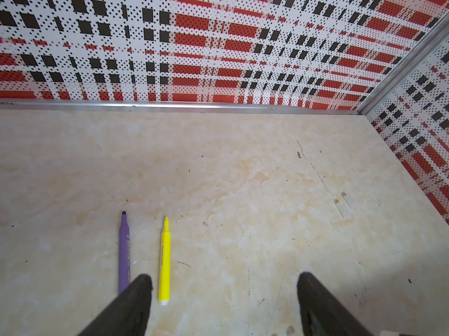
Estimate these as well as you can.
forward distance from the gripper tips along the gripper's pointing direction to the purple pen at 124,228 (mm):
181
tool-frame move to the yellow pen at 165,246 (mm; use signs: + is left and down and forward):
94, 155, 170
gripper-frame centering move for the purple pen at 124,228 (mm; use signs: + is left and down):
159, 129
